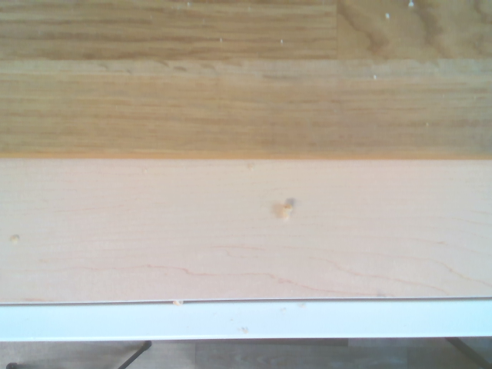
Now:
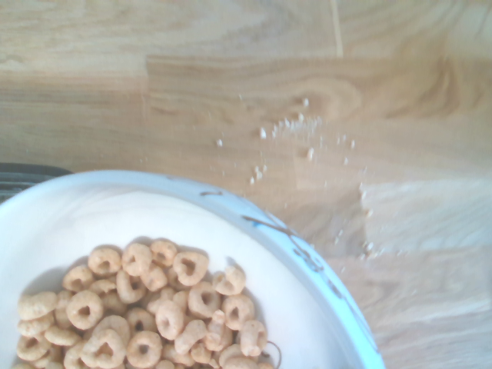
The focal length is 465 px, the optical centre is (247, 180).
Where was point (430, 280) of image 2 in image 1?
out of view
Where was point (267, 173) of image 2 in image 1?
out of view
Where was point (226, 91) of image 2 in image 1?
out of view
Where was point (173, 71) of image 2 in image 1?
out of view
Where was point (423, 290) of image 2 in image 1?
out of view
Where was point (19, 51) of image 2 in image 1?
out of view
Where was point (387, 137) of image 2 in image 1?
out of view
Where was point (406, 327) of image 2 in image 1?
out of view
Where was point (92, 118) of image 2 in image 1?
out of view
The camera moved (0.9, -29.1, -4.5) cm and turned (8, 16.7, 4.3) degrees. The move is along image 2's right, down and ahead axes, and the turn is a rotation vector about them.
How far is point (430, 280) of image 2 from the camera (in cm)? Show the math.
In image 1: out of view, so can't triangulate
Depth by eye ≈ 35.1 cm
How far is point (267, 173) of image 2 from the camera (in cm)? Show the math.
In image 1: out of view, so can't triangulate
Depth by eye ≈ 33.3 cm
